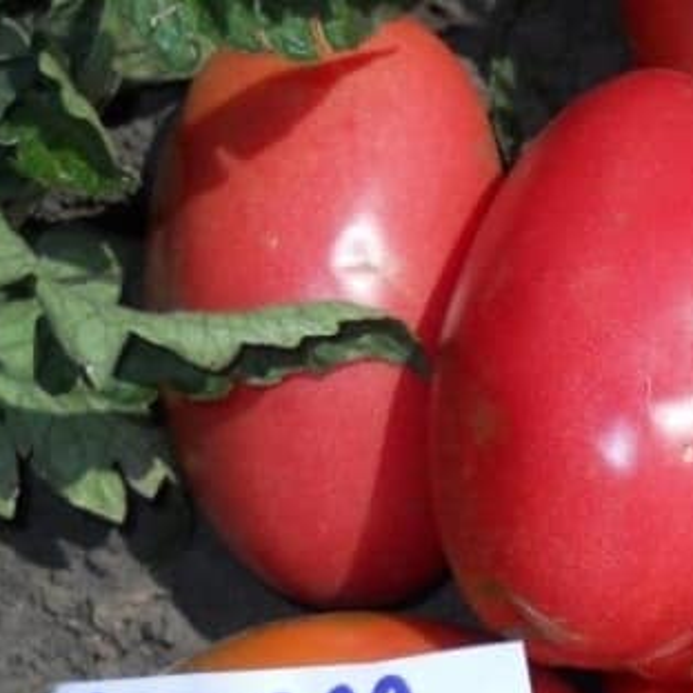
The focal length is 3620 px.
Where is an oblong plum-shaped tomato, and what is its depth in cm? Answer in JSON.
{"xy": [643, 385], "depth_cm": 57.7}
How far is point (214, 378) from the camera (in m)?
0.612
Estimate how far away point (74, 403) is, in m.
0.646
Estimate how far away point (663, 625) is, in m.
0.586
